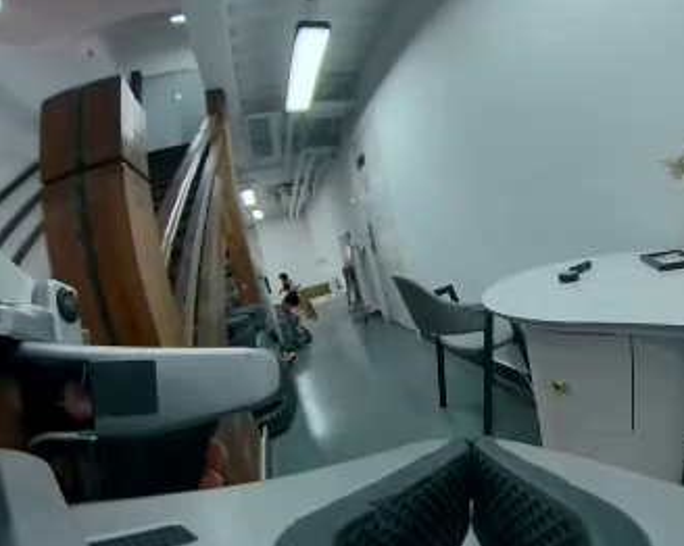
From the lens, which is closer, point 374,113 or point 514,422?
point 514,422

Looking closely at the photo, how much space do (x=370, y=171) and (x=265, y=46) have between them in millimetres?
1469

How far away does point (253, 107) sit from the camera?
3333 millimetres

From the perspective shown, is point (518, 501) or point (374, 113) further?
point (374, 113)

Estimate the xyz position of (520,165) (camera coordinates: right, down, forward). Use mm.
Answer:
(726, -477, 1161)

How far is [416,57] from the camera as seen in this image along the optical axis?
6.033 feet

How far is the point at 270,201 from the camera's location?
5051 millimetres

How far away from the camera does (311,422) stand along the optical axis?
6.774 ft

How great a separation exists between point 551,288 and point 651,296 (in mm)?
235

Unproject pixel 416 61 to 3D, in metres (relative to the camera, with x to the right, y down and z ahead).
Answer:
(0.384, -1.389, 1.840)

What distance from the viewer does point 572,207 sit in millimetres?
932

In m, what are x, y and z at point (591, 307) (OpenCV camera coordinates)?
(0.415, 0.061, 0.421)

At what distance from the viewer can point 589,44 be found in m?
0.689

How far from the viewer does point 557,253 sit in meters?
1.050

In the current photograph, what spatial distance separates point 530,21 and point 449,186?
1.009 metres

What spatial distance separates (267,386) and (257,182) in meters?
5.105

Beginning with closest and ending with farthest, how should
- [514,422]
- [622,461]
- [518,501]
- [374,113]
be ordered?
[518,501]
[622,461]
[514,422]
[374,113]

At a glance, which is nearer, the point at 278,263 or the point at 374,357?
the point at 374,357

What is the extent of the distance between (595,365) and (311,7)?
269.2cm

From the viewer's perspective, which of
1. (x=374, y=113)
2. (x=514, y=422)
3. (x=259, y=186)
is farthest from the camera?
(x=259, y=186)

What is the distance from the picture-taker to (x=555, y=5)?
762 millimetres

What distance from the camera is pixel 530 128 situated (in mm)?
1051

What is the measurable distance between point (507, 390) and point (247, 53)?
3200 millimetres
